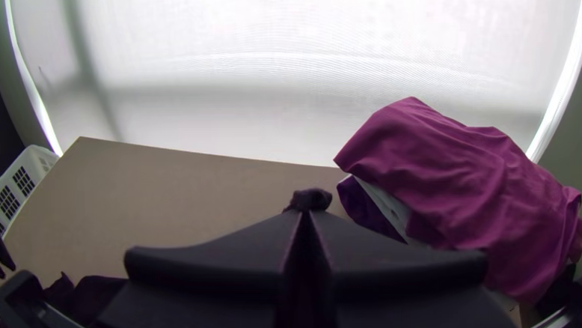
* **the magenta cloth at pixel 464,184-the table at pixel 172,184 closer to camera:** magenta cloth
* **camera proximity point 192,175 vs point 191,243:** point 191,243
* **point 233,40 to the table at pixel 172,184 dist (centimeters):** 33
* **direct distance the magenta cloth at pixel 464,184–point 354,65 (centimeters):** 34
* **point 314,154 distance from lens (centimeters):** 67
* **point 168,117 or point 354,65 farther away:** point 168,117
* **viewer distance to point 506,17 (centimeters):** 32
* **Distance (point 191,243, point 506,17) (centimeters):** 76
